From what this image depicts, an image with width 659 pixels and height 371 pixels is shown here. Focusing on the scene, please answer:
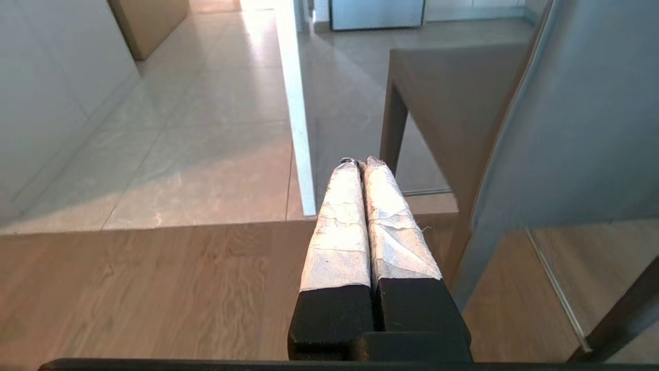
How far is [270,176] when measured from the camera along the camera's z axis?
1263mm

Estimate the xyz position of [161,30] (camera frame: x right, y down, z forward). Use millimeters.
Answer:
(-1201, -1123, 2359)

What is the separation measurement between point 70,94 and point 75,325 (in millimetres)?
1043

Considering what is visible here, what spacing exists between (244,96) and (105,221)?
35.89 inches

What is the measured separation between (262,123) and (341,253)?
4.965 ft

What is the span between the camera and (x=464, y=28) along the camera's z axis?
7.709 feet

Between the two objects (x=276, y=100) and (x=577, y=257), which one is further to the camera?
(x=276, y=100)

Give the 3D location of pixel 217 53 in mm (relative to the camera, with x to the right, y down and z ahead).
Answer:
(-742, -888, 2184)

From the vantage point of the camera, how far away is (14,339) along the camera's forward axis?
0.839 m

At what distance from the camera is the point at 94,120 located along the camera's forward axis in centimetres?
154.0

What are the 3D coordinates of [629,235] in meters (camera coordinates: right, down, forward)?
(0.913, 0.145, 1.001)

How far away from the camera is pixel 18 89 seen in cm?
118.4

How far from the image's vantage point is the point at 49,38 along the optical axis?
1.327 m

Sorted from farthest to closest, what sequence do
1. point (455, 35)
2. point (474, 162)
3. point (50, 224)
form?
point (455, 35) → point (50, 224) → point (474, 162)

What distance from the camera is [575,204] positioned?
1.105 ft

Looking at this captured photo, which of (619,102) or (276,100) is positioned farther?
(276,100)

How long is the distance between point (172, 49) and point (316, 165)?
5.565 ft

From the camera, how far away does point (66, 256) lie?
3.349 ft

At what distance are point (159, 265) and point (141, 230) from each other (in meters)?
0.178

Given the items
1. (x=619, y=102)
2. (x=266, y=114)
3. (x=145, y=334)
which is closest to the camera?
(x=619, y=102)

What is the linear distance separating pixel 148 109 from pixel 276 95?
0.646 m

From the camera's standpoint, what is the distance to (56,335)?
84.5 cm

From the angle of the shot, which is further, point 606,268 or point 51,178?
point 51,178
